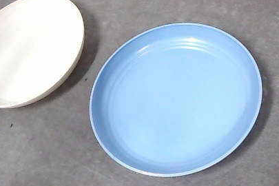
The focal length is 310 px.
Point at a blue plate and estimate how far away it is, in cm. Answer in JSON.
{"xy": [175, 98], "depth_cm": 37.7}
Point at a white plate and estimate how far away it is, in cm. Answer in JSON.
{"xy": [23, 49], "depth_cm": 48.2}
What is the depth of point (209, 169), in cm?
33.7
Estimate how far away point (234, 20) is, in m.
0.408
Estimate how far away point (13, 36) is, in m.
0.495
